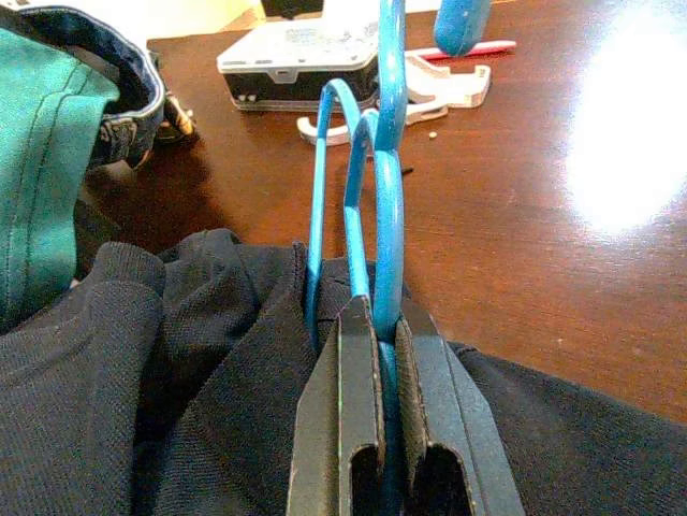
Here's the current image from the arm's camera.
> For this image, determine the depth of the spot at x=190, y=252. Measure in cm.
Looks like 19.9 cm.
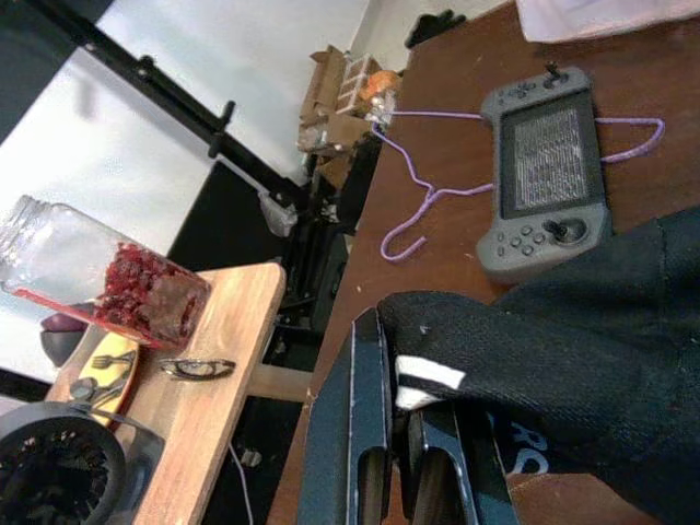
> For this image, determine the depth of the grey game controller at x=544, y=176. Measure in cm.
Looks like 37.5 cm.
